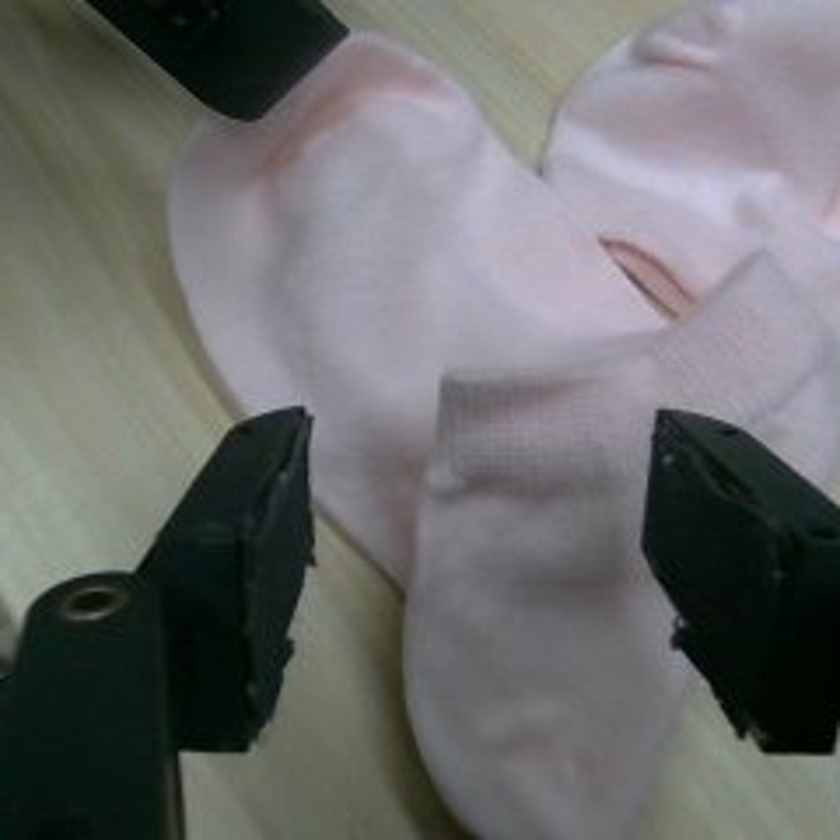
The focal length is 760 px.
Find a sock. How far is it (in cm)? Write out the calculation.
Pixel: (547, 677)
Endpoints: (434, 779), (721, 285)
Apparent size = sqrt((721 - 434)**2 + (779 - 285)**2) = 571 px
True size ~ 7.7 cm
Distance = focal length * true size / apparent size = 760 * 7.7 / 571 = 10.2 cm
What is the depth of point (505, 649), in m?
0.100
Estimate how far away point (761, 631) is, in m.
0.065
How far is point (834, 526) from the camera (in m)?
0.064
